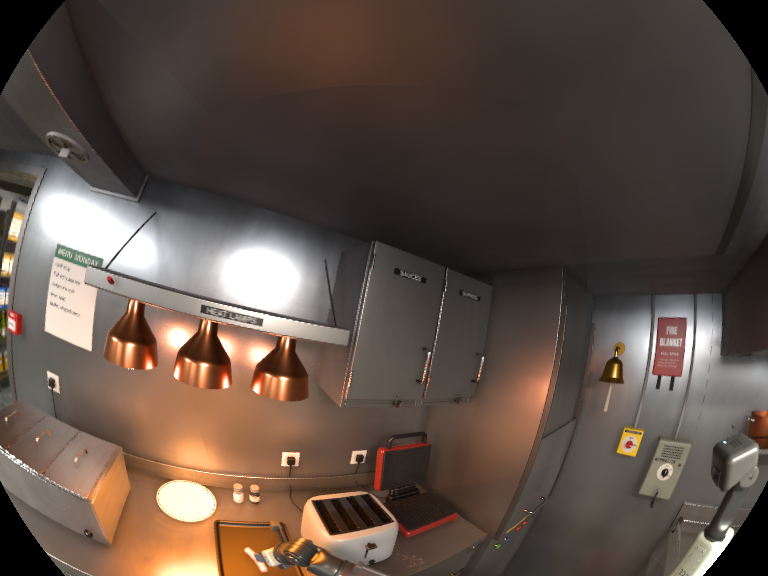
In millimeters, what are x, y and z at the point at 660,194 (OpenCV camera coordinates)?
(579, -196, 291)

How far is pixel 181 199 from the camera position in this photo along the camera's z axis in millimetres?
728

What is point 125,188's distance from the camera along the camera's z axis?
20.37 inches

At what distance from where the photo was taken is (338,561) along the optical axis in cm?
34.1

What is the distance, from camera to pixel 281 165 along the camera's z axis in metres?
0.580

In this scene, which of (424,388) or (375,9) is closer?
(375,9)

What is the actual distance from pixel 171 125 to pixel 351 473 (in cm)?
151.6

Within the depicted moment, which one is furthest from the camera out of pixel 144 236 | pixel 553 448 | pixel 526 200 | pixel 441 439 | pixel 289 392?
pixel 441 439

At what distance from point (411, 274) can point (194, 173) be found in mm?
828

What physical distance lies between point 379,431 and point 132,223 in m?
1.421

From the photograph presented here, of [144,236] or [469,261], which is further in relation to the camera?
[469,261]

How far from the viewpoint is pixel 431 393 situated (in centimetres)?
92.4

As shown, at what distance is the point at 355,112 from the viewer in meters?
0.375

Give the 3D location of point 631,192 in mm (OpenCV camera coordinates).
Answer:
(520, -200, 339)

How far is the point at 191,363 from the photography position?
46.9 centimetres

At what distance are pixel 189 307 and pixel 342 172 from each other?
493mm

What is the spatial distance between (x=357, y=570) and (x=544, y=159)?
0.914 m

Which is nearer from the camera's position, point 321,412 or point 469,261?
point 321,412

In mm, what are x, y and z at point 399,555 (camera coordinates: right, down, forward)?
(57, 979, 583)

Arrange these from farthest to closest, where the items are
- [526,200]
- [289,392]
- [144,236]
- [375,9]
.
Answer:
[144,236], [289,392], [526,200], [375,9]

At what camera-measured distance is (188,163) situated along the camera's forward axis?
0.568 metres

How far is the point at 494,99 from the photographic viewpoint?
285 mm

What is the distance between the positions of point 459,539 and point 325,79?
1469mm
